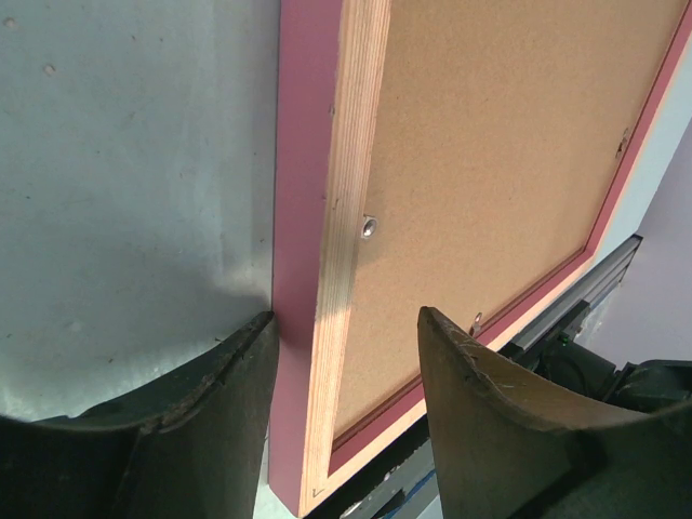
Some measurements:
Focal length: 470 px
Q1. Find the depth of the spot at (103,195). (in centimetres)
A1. Somewhere near 9.6 cm.

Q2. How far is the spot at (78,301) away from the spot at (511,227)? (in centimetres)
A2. Best guess: 21.6 cm.

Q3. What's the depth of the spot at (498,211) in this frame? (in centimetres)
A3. Looks like 23.2 cm.

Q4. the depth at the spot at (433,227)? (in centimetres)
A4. The camera is 18.9 cm from the spot at (433,227).

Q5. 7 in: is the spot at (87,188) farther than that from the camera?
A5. Nope

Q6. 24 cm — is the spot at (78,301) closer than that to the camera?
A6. Yep

